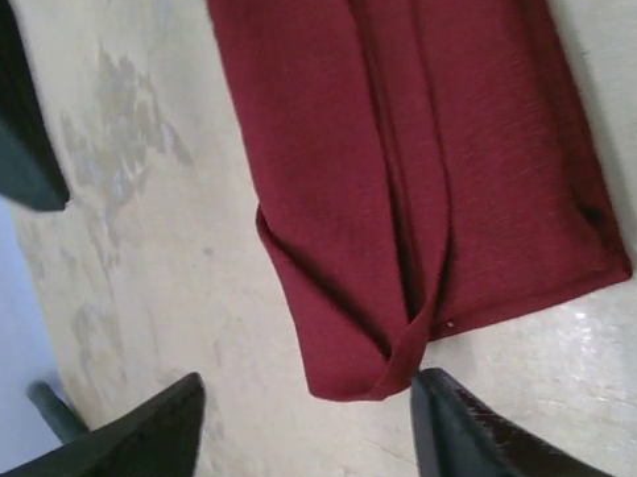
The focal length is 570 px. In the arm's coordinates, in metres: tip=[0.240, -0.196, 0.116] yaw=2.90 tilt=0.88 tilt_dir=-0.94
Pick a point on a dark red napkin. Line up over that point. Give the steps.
Dark red napkin: pixel (437, 223)
Going straight down, the gripper lands at: (490, 300)
Error right in the image ≈ -0.025 m
Error up in the image ≈ 0.026 m
Image right, in the arm's axes = (cos(yaw), sin(yaw)) = (cos(2.90), sin(2.90)) = (-0.971, 0.239)
Image up, in the arm's axes = (-sin(yaw), cos(yaw)) = (-0.239, -0.971)
Move = error right * image right + error up * image up = -0.025 * (-0.971, 0.239) + 0.026 * (-0.239, -0.971) = (0.018, -0.031) m
New position = tip + move = (0.240, -0.196) + (0.018, -0.031) = (0.258, -0.227) m
Distance to move = sqrt(0.018^2 + (-0.031)^2) = 0.036 m
Already lined up (within 0.02 m)? 0.036 >= 0.02, so no
